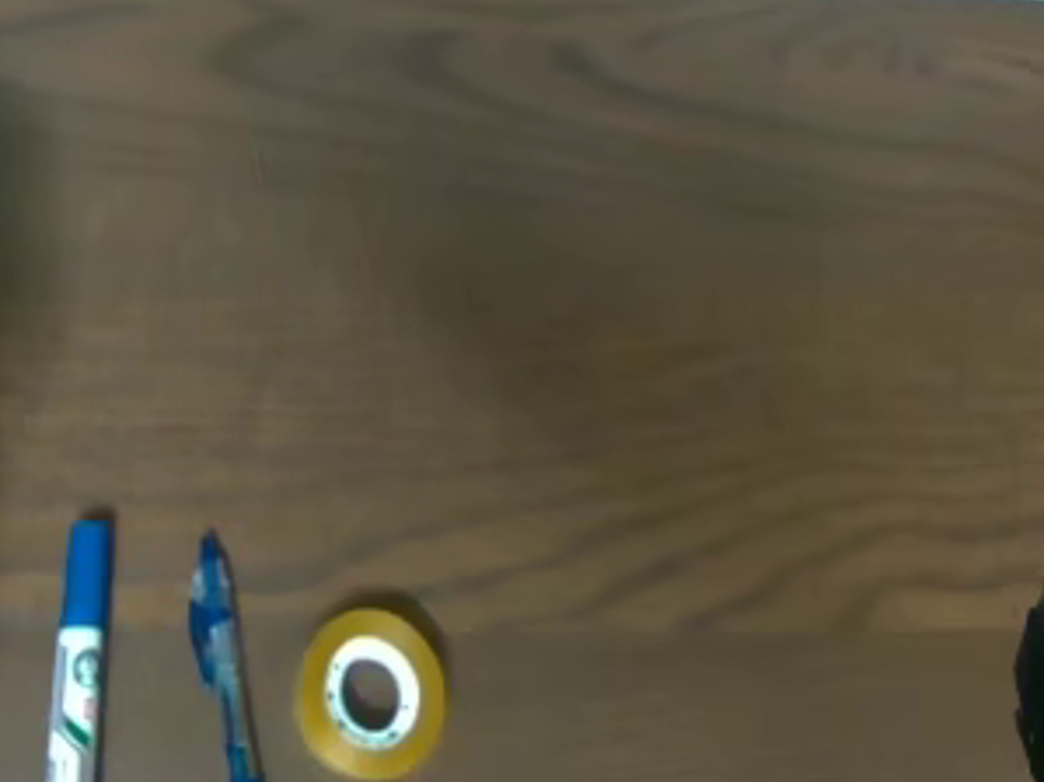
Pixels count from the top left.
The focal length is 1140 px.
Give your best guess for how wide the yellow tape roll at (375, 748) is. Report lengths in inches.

2.1 in

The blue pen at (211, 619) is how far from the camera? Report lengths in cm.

41.9 cm

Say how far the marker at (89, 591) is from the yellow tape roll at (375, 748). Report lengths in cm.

11.8 cm

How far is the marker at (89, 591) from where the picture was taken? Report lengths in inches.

16.1 in

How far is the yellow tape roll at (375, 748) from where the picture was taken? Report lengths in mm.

399 mm

